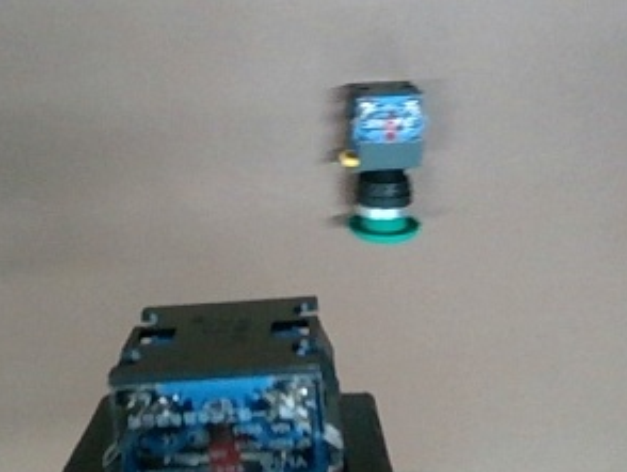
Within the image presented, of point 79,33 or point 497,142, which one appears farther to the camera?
point 497,142

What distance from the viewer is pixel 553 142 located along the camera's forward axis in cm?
44.5

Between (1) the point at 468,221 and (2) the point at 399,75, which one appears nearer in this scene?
(2) the point at 399,75

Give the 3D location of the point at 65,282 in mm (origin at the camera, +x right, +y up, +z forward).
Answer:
(-133, -24, 444)

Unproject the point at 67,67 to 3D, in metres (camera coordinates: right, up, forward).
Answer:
(-0.121, 0.082, 0.394)

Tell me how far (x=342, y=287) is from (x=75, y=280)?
0.145m

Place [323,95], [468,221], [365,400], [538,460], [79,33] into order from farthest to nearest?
[538,460] → [468,221] → [323,95] → [79,33] → [365,400]

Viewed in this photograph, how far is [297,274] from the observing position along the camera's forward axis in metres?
0.460

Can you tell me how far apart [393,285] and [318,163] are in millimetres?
86

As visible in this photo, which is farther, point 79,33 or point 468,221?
point 468,221

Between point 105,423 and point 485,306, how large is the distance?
36.2cm

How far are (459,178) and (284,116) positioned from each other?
0.335ft

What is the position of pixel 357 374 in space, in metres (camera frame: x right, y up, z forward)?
(0.025, -0.079, 0.494)

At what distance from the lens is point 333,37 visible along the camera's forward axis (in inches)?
15.92

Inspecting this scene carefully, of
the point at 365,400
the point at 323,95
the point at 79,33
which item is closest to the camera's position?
the point at 365,400

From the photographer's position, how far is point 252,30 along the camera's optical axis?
1.304ft

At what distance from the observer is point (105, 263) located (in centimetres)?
44.2

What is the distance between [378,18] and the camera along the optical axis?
40.3cm

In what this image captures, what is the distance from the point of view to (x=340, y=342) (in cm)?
48.3

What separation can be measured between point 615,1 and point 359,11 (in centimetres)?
13.3

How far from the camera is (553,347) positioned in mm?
503

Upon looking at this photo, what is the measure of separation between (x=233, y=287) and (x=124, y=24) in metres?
0.154

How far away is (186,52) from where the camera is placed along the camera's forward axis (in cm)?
39.8
